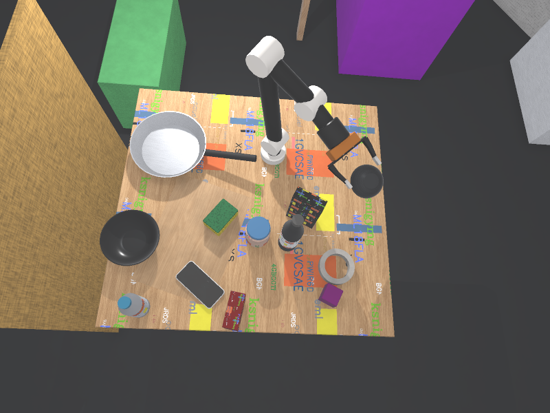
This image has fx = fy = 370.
Looking at this photo, what's the depth of the cube @ 331,295? Round it. -> 105 cm.
What's the z-distance of point 174,111 from the camera? Round it. -> 121 cm.
Please tell me the depth of the box @ 306,206 as seen from the camera. Round it. -> 103 cm.
